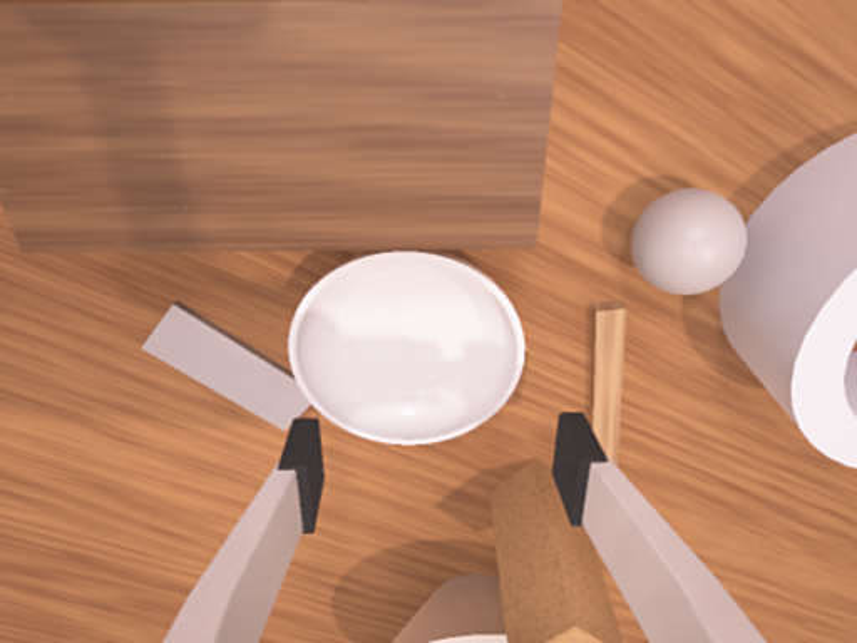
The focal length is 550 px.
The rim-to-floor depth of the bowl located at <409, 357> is 16 mm.
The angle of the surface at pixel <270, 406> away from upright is 90 degrees.
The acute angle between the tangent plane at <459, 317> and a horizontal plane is 0 degrees.
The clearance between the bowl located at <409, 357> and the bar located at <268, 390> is 13 mm.
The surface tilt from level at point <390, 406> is 40 degrees.
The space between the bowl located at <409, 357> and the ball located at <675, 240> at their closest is 41 mm.
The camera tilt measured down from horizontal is 58 degrees.
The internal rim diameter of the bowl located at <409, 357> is 77 mm.
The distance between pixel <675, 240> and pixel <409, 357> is 101 mm.
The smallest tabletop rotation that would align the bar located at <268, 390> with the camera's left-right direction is 41 degrees.
